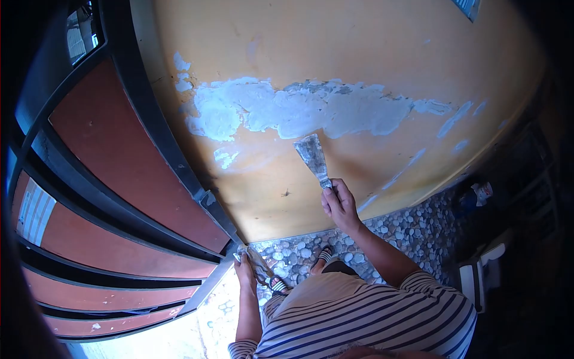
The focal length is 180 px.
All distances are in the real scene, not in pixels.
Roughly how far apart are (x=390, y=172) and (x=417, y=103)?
1.281 feet

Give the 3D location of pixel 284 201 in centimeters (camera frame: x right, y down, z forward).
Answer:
(-2.4, 8.9, 71.9)

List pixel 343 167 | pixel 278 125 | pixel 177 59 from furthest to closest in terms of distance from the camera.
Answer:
pixel 343 167, pixel 278 125, pixel 177 59

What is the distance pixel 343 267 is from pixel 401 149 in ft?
2.043

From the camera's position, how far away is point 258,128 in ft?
1.139

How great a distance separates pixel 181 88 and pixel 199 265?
2.235 feet

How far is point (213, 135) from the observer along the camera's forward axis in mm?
331

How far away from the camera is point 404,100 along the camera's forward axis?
1.082ft

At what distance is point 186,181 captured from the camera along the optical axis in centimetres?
32.8

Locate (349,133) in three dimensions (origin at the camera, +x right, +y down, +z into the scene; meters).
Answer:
(0.138, -0.108, 0.411)

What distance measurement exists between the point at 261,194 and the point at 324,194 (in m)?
0.296

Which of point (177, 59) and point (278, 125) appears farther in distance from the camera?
point (278, 125)

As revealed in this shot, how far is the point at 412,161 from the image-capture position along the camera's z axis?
2.044 ft

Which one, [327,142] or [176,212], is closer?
[176,212]

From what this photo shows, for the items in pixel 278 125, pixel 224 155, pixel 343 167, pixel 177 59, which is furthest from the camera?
pixel 343 167

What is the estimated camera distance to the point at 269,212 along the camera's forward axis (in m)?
0.810

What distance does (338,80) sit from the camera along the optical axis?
0.893ft

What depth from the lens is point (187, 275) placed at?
58.4 cm

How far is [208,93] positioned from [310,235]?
141.7cm

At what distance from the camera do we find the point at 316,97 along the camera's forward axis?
0.991ft

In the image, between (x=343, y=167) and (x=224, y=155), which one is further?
(x=343, y=167)

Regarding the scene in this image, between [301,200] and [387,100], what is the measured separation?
0.512 metres

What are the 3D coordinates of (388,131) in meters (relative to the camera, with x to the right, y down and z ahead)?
(0.259, -0.124, 0.426)
